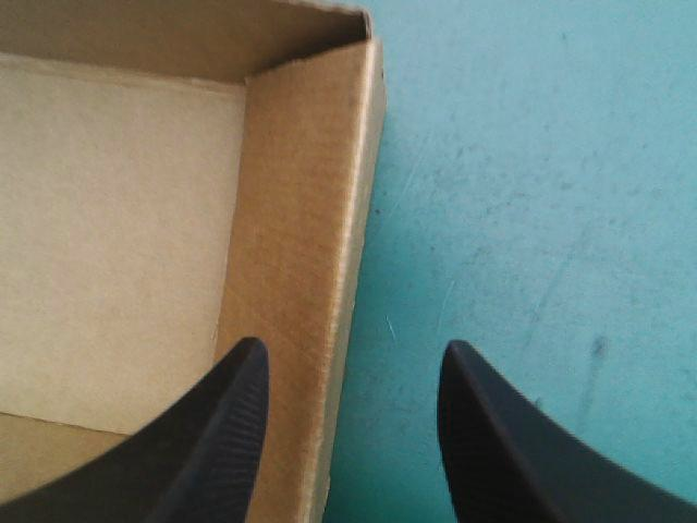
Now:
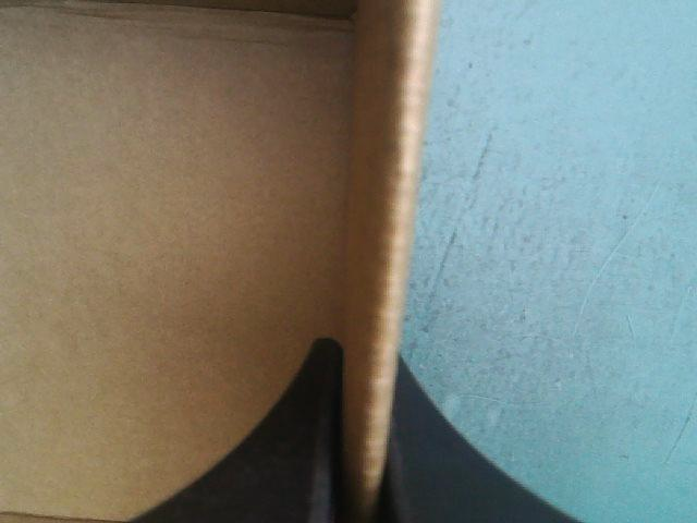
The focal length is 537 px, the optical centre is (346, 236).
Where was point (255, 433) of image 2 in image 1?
on the gripper
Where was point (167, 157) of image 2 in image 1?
out of view
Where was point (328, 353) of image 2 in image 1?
on the gripper
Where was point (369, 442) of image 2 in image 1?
moved
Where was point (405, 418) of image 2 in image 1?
on the gripper
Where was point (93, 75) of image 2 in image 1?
out of view
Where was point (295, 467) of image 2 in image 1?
on the gripper
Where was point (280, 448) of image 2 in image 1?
on the gripper
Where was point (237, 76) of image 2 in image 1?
out of view
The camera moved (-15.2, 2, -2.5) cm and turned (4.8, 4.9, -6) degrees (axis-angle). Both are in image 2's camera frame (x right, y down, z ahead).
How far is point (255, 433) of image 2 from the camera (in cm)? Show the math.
In image 1: it moves with the camera, so can't triangulate
Depth by eye ≈ 8.1 cm
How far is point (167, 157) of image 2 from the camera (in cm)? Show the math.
In image 1: out of view, so can't triangulate
Depth by eye ≈ 16.7 cm
